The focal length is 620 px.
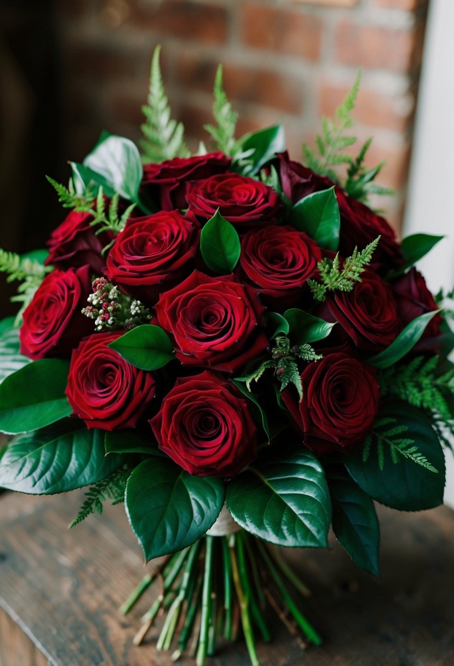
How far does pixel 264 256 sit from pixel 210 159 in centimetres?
13

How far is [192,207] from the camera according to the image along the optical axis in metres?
0.56

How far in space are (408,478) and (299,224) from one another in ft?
0.83

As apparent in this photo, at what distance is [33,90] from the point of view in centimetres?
163

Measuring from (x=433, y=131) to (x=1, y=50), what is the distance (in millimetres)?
978

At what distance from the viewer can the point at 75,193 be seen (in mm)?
638

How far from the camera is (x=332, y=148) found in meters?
0.68

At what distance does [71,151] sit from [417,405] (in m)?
1.47

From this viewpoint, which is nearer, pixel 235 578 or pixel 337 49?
pixel 235 578

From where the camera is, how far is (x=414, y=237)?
0.67 meters

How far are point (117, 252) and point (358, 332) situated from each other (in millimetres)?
218

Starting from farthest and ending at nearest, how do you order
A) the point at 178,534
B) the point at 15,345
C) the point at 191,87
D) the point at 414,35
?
the point at 191,87 > the point at 414,35 > the point at 15,345 > the point at 178,534

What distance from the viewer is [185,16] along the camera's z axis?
1.37m

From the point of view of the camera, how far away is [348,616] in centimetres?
75

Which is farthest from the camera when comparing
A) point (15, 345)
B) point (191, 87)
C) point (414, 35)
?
point (191, 87)

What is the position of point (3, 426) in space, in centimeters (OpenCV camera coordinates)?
(-20, 8, 56)

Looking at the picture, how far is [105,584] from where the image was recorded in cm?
80

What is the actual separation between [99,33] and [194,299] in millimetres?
1294

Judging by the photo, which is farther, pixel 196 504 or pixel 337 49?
pixel 337 49

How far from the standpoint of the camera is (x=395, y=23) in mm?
1087

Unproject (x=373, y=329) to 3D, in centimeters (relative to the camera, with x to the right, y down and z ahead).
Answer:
(13, 0, 54)

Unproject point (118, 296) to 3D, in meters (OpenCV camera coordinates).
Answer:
(-0.10, -0.03, 0.55)

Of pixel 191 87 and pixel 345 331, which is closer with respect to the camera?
pixel 345 331
